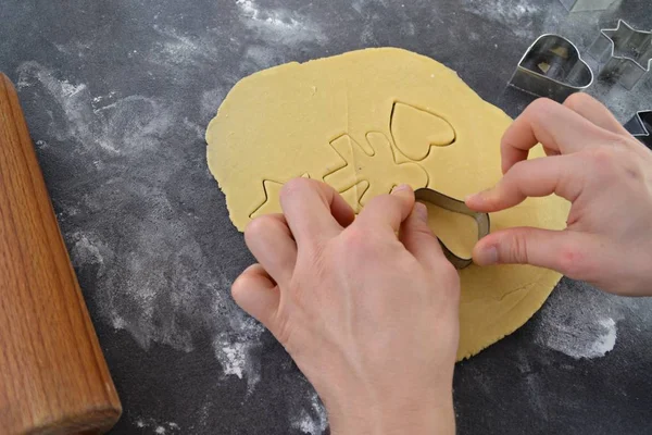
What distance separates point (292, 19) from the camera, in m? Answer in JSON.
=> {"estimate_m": 0.66}
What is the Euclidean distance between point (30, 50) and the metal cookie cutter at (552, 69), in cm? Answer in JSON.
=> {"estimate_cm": 39}
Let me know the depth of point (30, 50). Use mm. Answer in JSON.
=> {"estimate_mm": 635}
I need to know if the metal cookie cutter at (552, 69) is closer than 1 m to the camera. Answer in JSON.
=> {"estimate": true}
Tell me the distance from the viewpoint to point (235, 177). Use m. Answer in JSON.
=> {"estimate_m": 0.58}
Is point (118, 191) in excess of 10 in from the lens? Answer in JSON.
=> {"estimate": true}
